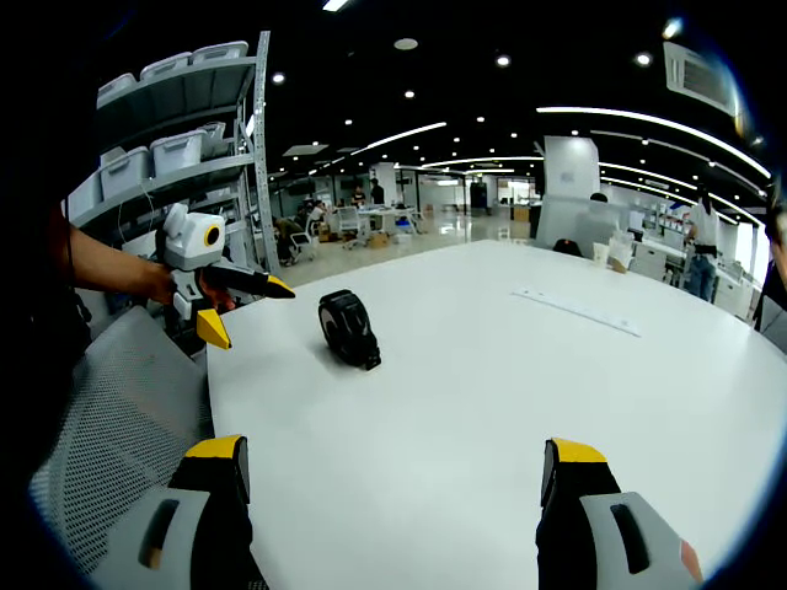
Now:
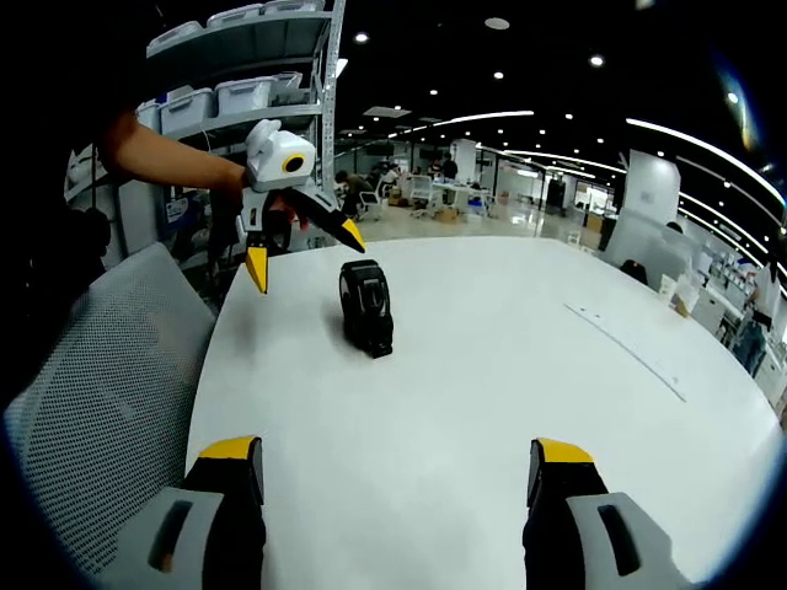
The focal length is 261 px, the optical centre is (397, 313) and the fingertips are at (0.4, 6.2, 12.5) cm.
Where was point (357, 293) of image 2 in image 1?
[341, 318]
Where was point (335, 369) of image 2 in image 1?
[337, 386]
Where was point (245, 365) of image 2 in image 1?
[249, 403]
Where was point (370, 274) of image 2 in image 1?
[349, 301]
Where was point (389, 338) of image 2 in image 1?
[376, 350]
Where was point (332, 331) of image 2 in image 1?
[321, 357]
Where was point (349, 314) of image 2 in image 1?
[336, 338]
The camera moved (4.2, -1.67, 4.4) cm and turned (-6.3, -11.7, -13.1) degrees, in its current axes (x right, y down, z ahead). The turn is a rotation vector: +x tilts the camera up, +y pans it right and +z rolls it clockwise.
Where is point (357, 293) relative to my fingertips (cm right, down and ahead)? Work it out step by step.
Match in image 1: (341, 318)
Lens distortion: small
Corrected for the turn = (341, 318) rotated by (6.3, 11.7, 13.1) degrees = (398, 283)
Parallax in x = 398 − 357 = 41 px
Pixels from centre = 398 − 397 = 1 px
Depth = (focal length × move right − pixels from centre × move ahead) ÷ parallax = (261 × 4.2 − 1 × 4.4) ÷ 41 = (1096.2 − 4.4) ÷ 41 = 1091.8 ÷ 41 = 26.6 cm
Right of the camera = (x − centre x) × depth ÷ focal length = (357 − 397) × 26.6 ÷ 261 = -4.1 cm
Down from the camera = (y − centre y) × depth ÷ focal length = (293 − 313) × 26.6 ÷ 261 = -2.0 cm
From the fingertips = (right, down, depth) − fingertips = (-4.1, -2.0, 26.6) − (0.4, 6.2, 12.5) = (-4.5, -8.2, 14.1) cm
Between the fingers? no
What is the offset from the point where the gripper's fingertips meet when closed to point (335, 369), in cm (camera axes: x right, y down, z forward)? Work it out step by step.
Match in image 1: (337, 386)
Lens distortion: small
Corrected for the turn = (337, 386) rotated by (6.3, 11.7, 13.1) degrees = (381, 346)
Parallax in x = 381 − 335 = 46 px
Pixels from centre = 381 − 397 = -16 px
Depth = (focal length × move right − pixels from centre × move ahead) ÷ parallax = (261 × 4.2 − (-16) × 4.4) ÷ 46 = (1096.2 − (-70.4)) ÷ 46 = 1166.6 ÷ 46 = 25.4 cm
Right of the camera ≈ -6.3 cm
Down from the camera ≈ 5.7 cm
From the fingertips = (right, down, depth) − fingertips = (-6.3, 5.7, 25.4) − (0.4, 6.2, 12.5) = (-6.7, -0.5, 12.9) cm
Between the fingers? no
